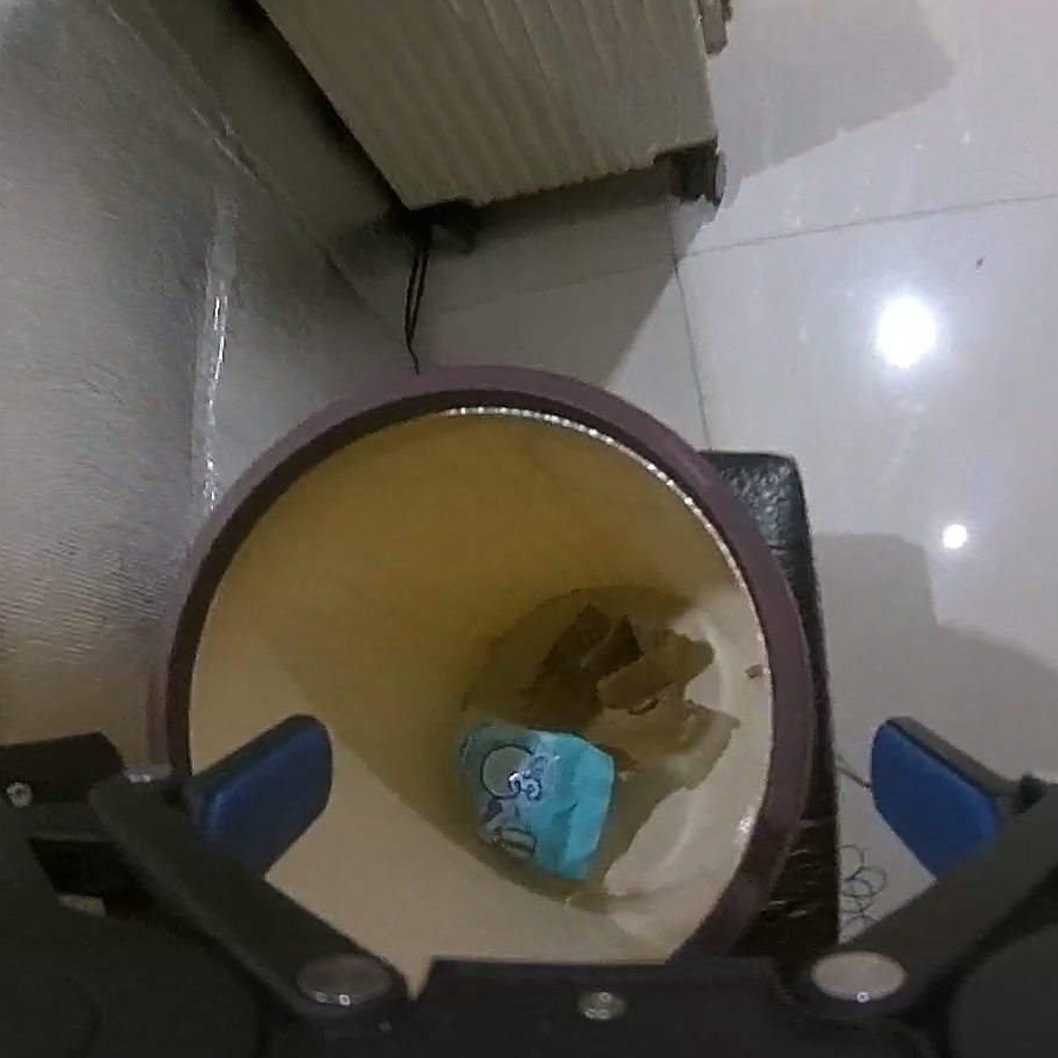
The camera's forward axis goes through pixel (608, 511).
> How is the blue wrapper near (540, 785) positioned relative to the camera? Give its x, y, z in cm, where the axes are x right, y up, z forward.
-3.7, -14.9, 46.2
